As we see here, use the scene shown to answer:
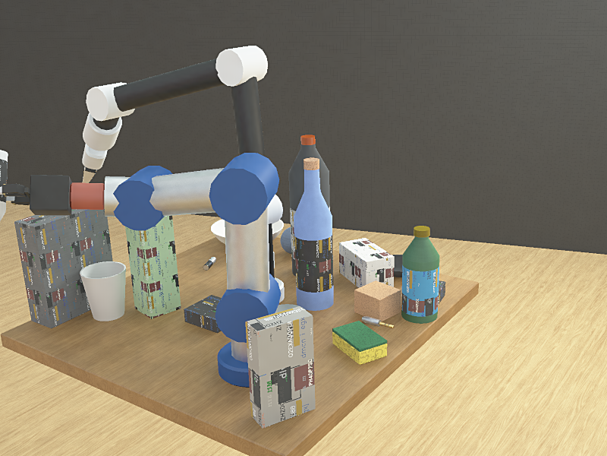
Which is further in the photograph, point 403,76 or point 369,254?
point 403,76

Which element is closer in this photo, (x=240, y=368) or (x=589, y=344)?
(x=240, y=368)

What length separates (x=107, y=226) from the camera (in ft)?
4.832

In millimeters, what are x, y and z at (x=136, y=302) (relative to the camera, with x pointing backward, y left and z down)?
(-1462, 340, 151)

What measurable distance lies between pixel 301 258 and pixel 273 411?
1.321ft

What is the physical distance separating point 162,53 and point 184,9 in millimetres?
308

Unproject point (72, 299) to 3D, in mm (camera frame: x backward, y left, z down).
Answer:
(-1430, 460, 141)

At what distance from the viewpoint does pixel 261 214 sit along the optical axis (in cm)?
108.2

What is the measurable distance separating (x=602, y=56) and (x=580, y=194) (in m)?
0.706

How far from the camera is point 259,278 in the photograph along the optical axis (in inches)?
45.09

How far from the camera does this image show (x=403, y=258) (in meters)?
1.362

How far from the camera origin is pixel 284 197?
4364mm

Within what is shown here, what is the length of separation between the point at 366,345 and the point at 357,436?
1246mm

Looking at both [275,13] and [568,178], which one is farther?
[275,13]

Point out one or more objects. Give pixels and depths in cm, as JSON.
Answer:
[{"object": "bottle", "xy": [313, 244], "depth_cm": 139.4}]

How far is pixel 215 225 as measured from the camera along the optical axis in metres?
1.822

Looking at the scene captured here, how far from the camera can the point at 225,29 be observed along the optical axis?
13.600 feet

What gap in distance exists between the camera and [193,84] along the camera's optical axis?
53.87 inches
